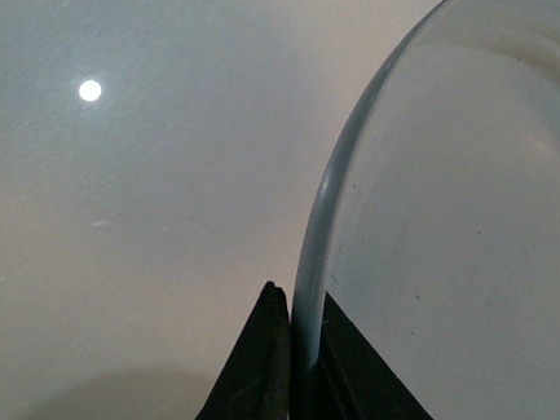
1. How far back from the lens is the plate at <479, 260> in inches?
5.8 inches
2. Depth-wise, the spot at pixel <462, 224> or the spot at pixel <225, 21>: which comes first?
the spot at pixel <462, 224>
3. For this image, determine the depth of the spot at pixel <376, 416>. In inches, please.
2.7 inches
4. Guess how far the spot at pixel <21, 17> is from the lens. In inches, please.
11.7 inches
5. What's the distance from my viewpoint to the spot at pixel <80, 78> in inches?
12.2 inches
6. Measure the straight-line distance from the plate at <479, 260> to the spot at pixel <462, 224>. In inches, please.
0.5 inches
